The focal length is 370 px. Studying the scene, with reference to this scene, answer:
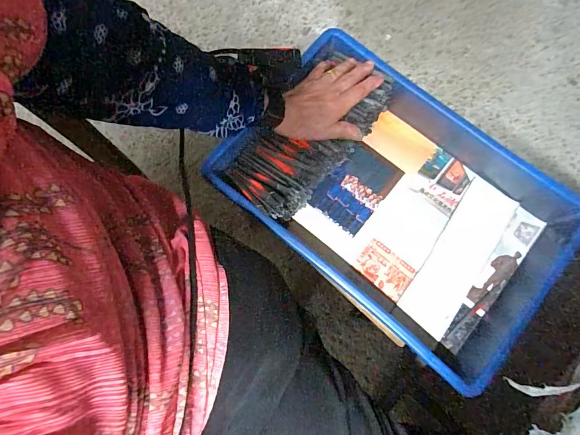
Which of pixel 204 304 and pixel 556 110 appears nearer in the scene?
pixel 204 304

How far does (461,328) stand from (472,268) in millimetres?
83

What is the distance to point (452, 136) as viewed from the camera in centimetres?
52.3

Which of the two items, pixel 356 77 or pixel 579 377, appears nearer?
pixel 579 377

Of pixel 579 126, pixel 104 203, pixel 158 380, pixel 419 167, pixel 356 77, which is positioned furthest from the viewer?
pixel 579 126

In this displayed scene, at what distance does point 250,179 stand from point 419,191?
0.820 ft

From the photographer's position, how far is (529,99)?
36.36 inches

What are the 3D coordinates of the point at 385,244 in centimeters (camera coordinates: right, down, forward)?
(13.4, 3.8, 52.7)

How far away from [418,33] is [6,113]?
102.3cm

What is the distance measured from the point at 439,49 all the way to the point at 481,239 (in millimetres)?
630

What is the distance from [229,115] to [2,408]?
0.31m

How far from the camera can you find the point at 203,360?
0.27m

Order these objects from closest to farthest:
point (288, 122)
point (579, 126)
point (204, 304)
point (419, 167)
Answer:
point (204, 304) → point (288, 122) → point (419, 167) → point (579, 126)

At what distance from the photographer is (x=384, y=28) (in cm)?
95.1

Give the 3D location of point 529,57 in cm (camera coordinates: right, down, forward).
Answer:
(59.6, -40.0, 94.3)

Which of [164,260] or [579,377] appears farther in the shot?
[579,377]

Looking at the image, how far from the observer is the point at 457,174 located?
1.805ft

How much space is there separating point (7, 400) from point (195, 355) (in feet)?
0.51

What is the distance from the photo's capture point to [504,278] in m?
0.52

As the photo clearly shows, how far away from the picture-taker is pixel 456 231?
0.53m

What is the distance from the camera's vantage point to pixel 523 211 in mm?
541

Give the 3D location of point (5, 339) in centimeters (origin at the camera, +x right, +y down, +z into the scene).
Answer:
(-9.8, 4.2, 12.5)

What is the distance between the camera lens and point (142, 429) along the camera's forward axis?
21.8 centimetres
